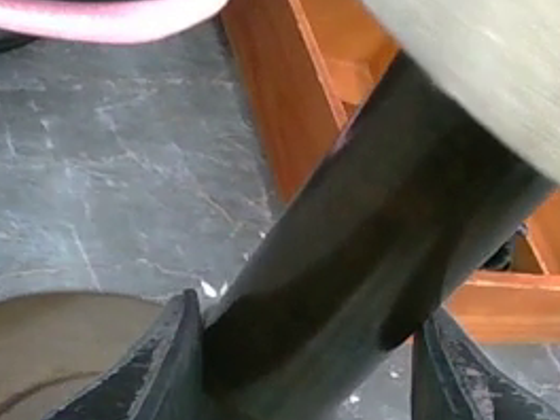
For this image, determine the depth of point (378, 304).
I'd estimate 0.114 metres.
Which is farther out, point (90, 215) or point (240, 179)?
My answer is point (240, 179).
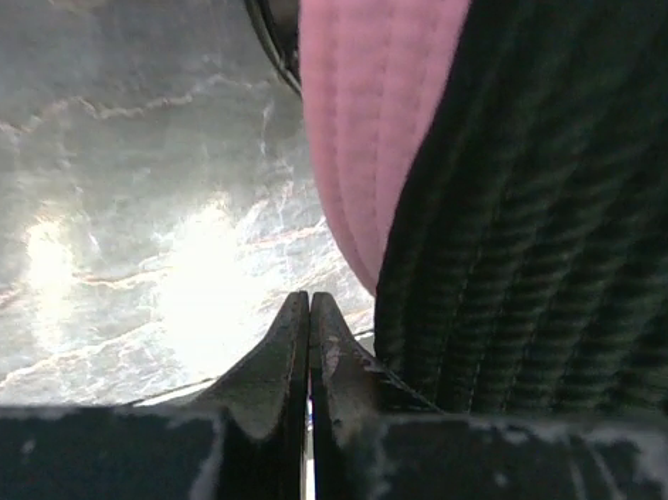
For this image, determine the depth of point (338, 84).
I'd estimate 0.081 metres.
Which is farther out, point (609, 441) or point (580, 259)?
My answer is point (580, 259).
